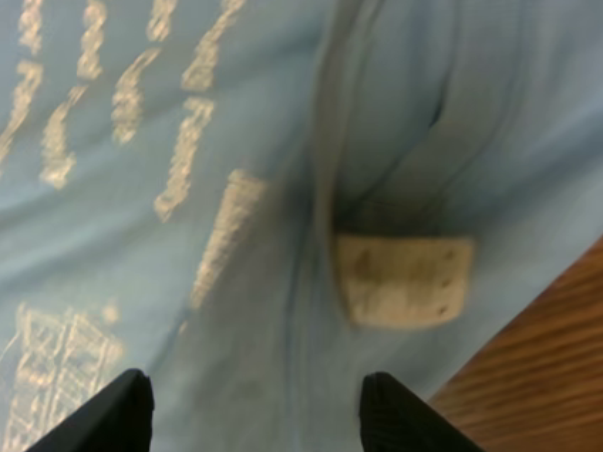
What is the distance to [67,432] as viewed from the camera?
0.063 meters

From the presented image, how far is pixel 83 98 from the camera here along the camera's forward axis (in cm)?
13.9

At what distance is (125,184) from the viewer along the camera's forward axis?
0.470 feet

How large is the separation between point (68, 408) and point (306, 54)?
0.481 ft

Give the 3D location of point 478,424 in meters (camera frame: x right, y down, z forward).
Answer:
(0.055, 0.062, 0.150)

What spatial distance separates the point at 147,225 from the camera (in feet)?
0.477

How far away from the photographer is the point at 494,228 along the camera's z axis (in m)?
0.138

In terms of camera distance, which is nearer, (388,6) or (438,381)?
(388,6)

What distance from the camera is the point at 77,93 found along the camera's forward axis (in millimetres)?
139

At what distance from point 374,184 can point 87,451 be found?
0.102 m

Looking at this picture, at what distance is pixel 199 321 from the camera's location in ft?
0.492

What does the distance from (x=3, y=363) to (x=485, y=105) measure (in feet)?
0.596

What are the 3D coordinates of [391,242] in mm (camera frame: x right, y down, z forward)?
(26, 5, 140)

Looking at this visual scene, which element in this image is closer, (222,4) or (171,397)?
(222,4)

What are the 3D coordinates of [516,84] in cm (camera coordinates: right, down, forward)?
(5.7, -3.8, 13.0)

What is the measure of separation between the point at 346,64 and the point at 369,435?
0.095 metres

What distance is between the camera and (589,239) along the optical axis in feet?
0.450

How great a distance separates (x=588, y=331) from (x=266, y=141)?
10.9cm

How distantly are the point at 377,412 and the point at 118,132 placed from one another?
110 mm

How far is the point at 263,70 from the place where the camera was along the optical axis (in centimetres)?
13.4
